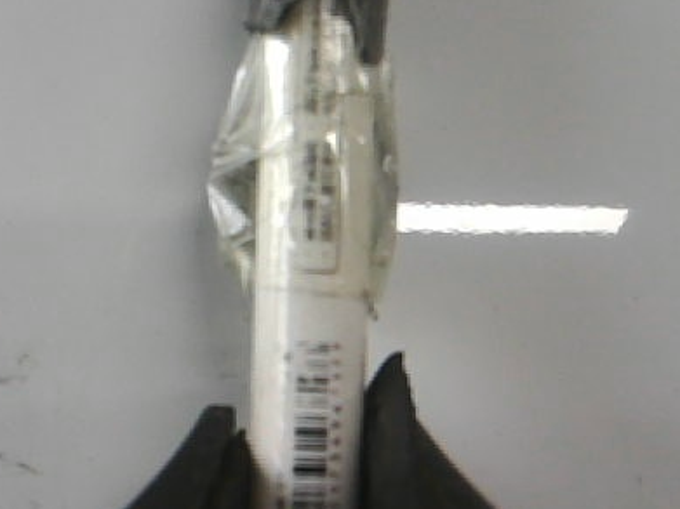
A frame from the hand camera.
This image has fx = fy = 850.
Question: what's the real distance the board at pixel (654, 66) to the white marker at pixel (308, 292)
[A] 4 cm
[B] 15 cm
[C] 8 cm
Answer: [C] 8 cm

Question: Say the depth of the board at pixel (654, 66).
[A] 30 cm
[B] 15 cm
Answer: [B] 15 cm

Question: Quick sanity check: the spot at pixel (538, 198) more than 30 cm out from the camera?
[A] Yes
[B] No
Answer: [B] No

